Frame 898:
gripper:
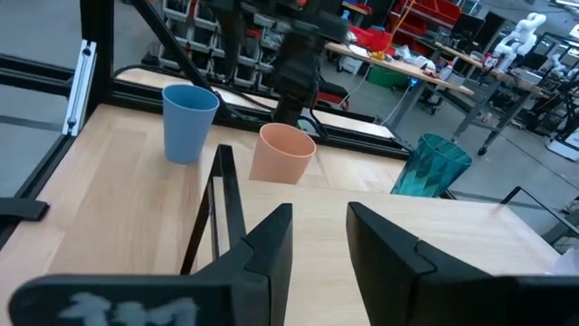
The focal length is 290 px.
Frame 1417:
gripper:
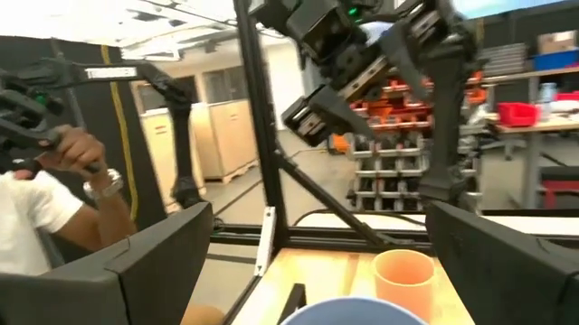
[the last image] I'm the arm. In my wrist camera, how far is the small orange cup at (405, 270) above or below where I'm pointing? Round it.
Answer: down: 0.22 m
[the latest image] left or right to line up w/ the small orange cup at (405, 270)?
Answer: right
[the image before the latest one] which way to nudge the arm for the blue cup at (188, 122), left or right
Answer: left
